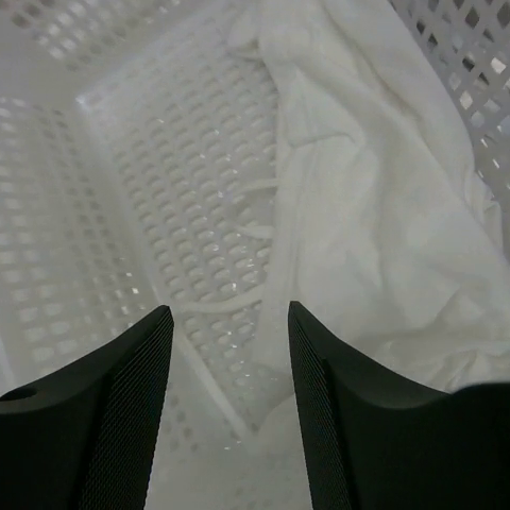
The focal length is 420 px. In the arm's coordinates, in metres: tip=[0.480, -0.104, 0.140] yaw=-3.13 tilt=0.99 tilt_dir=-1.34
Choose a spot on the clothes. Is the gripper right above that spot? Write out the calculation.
Clothes: at (385, 202)
Spot straight below the gripper: (293, 303)
Offset right in the image ~ 0.055 m
Offset up in the image ~ 0.054 m
Image right, in the arm's axes = (cos(yaw), sin(yaw)) = (cos(-3.13), sin(-3.13)) = (-1.000, -0.012)
Image up, in the arm's axes = (-sin(yaw), cos(yaw)) = (0.012, -1.000)
Move = offset right * image right + offset up * image up = 0.055 * (-1.000, -0.012) + 0.054 * (0.012, -1.000) = (-0.054, -0.055) m
New position = tip + move = (0.480, -0.104) + (-0.054, -0.055) = (0.426, -0.159) m
Distance to move = sqrt((-0.054)**2 + (-0.055)**2) = 0.077 m
Lined up (within 0.02 m)? 0.077 >= 0.02, so no
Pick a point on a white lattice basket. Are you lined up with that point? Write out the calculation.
White lattice basket: at (29, 223)
Spot straight below the gripper: (293, 303)
Offset right in the image ~ -0.125 m
Offset up in the image ~ 0.045 m
Image right, in the arm's axes = (cos(yaw), sin(yaw)) = (cos(-3.13), sin(-3.13)) = (-1.000, -0.012)
Image up, in the arm's axes = (-sin(yaw), cos(yaw)) = (0.012, -1.000)
Move = offset right * image right + offset up * image up = -0.125 * (-1.000, -0.012) + 0.045 * (0.012, -1.000) = (0.126, -0.043) m
New position = tip + move = (0.480, -0.104) + (0.126, -0.043) = (0.606, -0.147) m
Distance to move = sqrt(0.126**2 + (-0.043)**2) = 0.133 m
Lined up (within 0.02 m)? 0.133 >= 0.02, so no
